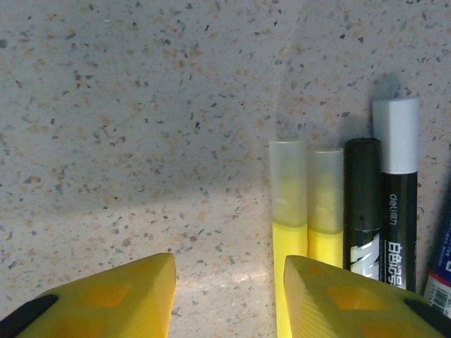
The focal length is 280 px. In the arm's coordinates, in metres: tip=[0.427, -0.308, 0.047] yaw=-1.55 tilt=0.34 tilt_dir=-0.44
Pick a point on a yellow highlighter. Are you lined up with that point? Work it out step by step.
Yellow highlighter: pixel (287, 154)
Spot straight below the gripper: (218, 233)
Gap right in the picture ≈ 0.026 m
Gap up in the picture ≈ 0.037 m
Picture right, in the arm's axes = (cos(yaw), sin(yaw)) = (cos(-1.55), sin(-1.55)) = (0.021, -1.000)
Picture up, in the arm's axes = (-sin(yaw), cos(yaw)) = (1.000, 0.021)
Move = gap right · picture right + gap up · picture up = 0.026 · (0.021, -1.000) + 0.037 · (1.000, 0.021) = (0.038, -0.025) m
Goal = tip + move = (0.427, -0.308) + (0.038, -0.025) = (0.465, -0.333) m
Length of the move = √(0.038² + (-0.025)²) = 0.045 m
Lined up (within 0.02 m)? 0.045 ≥ 0.02, so no
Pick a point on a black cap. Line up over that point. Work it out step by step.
Black cap: pixel (362, 151)
Spot straight below the gripper: (218, 233)
Gap right in the picture ≈ 0.058 m
Gap up in the picture ≈ 0.038 m
Picture right, in the arm's axes = (cos(yaw), sin(yaw)) = (cos(-1.55), sin(-1.55)) = (0.021, -1.000)
Picture up, in the arm's axes = (-sin(yaw), cos(yaw)) = (1.000, 0.021)
Move = gap right · picture right + gap up · picture up = 0.058 · (0.021, -1.000) + 0.038 · (1.000, 0.021) = (0.039, -0.057) m
Goal = tip + move = (0.427, -0.308) + (0.039, -0.057) = (0.466, -0.365) m
Length of the move = √(0.039² + (-0.057)²) = 0.069 m
Lined up already (within 0.02 m)? 0.069 ≥ 0.02, so no
